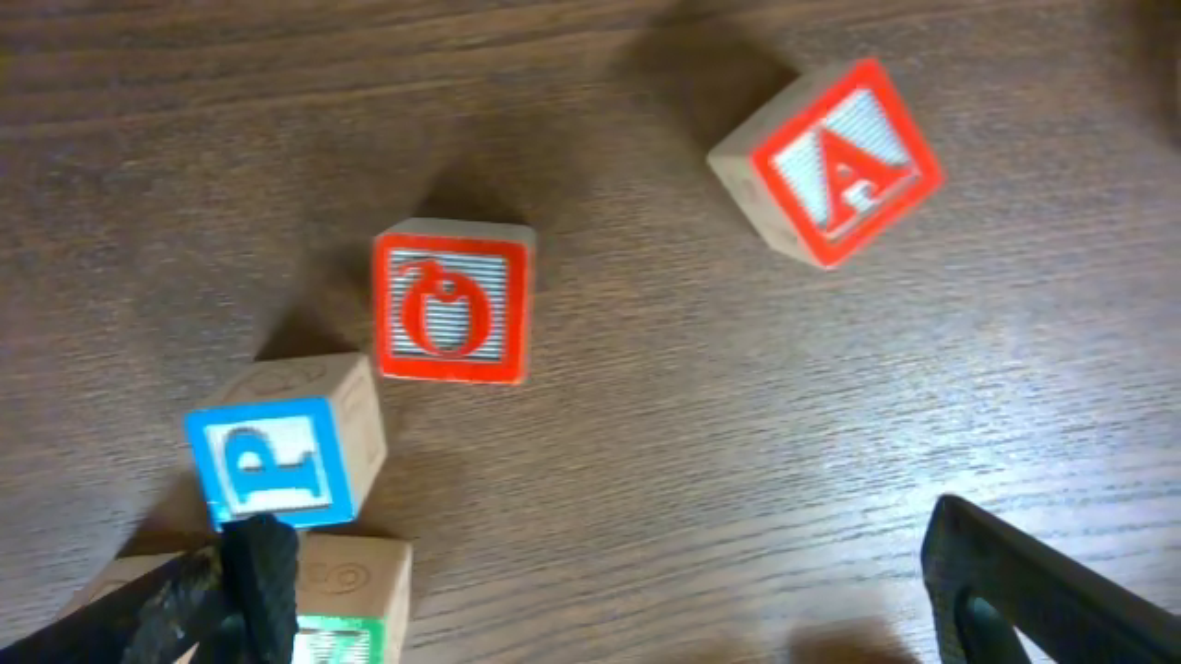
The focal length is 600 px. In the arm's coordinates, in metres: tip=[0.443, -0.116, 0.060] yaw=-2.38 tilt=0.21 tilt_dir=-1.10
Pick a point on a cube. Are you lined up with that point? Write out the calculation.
Cube: pixel (285, 434)
Spot straight below the gripper: (571, 396)
Error right in the image: about -0.062 m
Error up in the image: about 0.003 m
Image right, in the arm's axes = (cos(yaw), sin(yaw)) = (cos(-2.38), sin(-2.38)) = (-0.724, -0.690)
Image up, in the arm's axes = (-sin(yaw), cos(yaw)) = (0.690, -0.724)
Move = error right * image right + error up * image up = -0.062 * (-0.724, -0.690) + 0.003 * (0.690, -0.724) = (0.047, 0.041) m
Goal = tip + move = (0.443, -0.116) + (0.047, 0.041) = (0.490, -0.075) m
Distance to move = sqrt(0.047^2 + 0.041^2) = 0.062 m
Lined up (within 0.02 m)? 0.062 >= 0.02, so no
